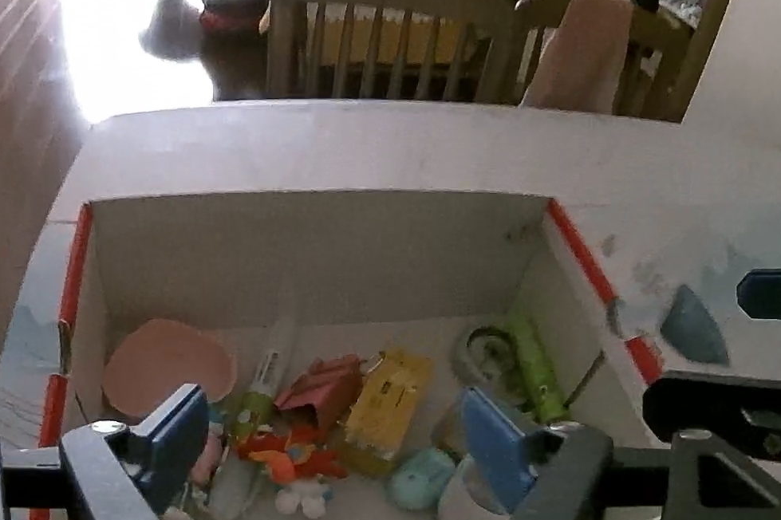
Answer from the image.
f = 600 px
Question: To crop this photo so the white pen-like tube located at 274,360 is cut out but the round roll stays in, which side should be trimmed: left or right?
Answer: left

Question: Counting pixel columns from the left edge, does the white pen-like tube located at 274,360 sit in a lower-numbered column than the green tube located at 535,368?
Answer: yes

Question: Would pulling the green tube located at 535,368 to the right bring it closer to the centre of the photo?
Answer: no

